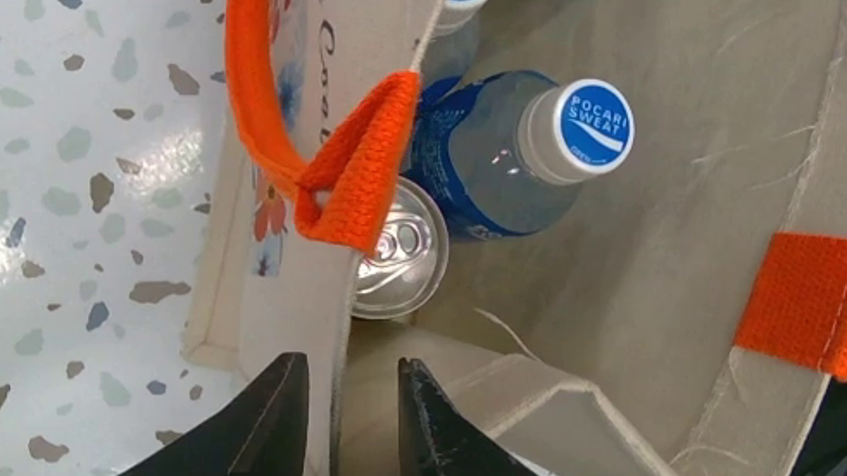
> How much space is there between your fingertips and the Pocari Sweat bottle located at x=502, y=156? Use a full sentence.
The gap between the jaw tips and the Pocari Sweat bottle located at x=502, y=156 is about 4.4 inches.
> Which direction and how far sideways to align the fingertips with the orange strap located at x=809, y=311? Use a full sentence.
Lining my fingers up with the orange strap located at x=809, y=311 takes a sideways move of 5.1 inches to the right.
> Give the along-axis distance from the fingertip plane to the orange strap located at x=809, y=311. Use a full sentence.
The gripper's remaining advance to be level with the orange strap located at x=809, y=311 is 1.3 inches.
